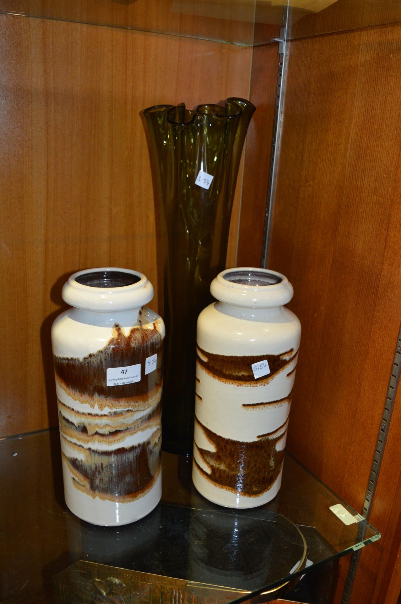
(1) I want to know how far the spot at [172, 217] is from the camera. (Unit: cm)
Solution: 93.7cm
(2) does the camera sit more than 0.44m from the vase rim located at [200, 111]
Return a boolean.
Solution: True
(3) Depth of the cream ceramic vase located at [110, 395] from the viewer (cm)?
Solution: 82.9cm
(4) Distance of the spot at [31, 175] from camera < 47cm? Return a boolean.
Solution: False
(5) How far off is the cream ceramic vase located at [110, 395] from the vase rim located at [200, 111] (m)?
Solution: 0.346m
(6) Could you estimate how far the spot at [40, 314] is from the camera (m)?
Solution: 0.974m
